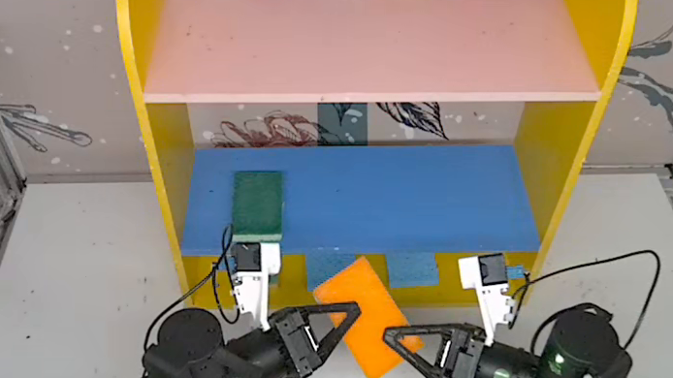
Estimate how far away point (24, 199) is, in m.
1.228
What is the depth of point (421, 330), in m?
0.726
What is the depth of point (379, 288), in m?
0.749
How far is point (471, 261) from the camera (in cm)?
71.3
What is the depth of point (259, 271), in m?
0.710
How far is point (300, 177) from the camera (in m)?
1.034
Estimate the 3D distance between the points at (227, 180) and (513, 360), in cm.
51.4
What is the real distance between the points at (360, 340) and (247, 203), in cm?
31.7
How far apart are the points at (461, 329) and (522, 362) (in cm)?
6.6
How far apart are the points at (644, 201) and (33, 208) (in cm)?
105.0
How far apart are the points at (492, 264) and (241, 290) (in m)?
0.253
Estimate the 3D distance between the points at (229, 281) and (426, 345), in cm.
21.3
